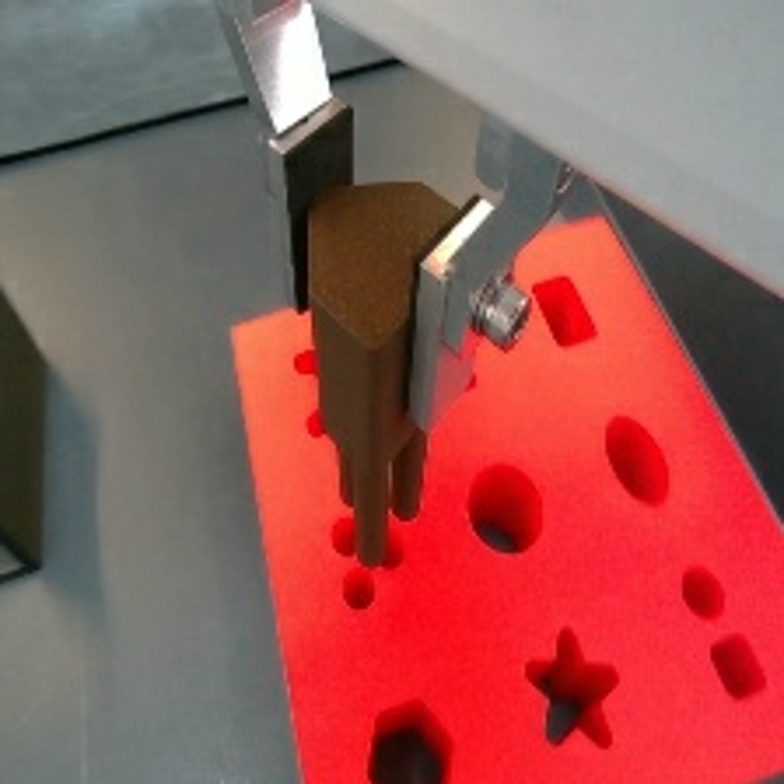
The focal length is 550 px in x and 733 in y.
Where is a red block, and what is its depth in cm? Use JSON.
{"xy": [593, 540], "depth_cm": 24.7}
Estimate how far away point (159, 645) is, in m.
0.29
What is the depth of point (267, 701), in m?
0.28
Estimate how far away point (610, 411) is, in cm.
27.3
